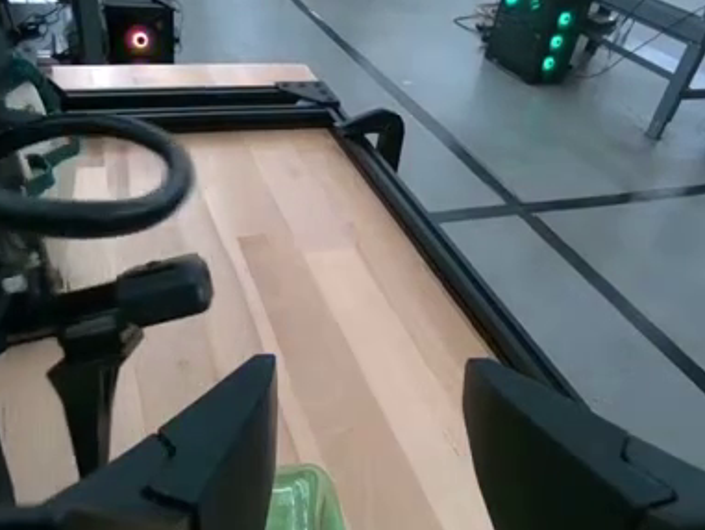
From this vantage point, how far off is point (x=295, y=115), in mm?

661 mm.

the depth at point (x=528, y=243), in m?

2.159 m.

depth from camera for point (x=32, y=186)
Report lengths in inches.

8.8 in.

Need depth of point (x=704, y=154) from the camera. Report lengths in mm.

3016 mm.

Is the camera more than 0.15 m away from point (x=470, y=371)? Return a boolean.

False

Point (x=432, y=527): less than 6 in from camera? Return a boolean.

False

